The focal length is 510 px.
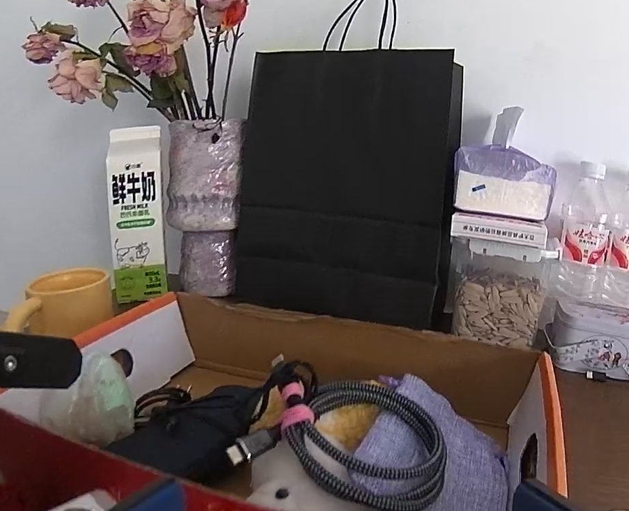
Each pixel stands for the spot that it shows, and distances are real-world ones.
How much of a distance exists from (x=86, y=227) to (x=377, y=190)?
0.592m

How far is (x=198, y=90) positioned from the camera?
681mm

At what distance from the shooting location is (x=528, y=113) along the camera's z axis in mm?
571

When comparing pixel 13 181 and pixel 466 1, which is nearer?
pixel 466 1

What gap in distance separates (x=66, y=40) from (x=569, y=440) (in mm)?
789

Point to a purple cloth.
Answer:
(458, 458)

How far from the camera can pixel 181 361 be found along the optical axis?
44.1 cm

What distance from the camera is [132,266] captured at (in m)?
0.638

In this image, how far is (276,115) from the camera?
594 millimetres

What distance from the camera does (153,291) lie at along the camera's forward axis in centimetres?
65.2

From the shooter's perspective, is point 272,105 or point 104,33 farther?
point 104,33

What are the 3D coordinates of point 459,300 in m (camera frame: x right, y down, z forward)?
(0.157, 0.046, 0.534)

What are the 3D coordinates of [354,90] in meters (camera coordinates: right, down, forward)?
(0.042, -0.190, 0.555)

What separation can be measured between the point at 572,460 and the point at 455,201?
0.276 meters

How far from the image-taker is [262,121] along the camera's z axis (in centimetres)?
60.1

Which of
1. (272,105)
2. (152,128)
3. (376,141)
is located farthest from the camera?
(152,128)

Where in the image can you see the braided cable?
(377, 437)

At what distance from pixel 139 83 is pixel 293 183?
269 mm

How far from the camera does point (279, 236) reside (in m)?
0.615
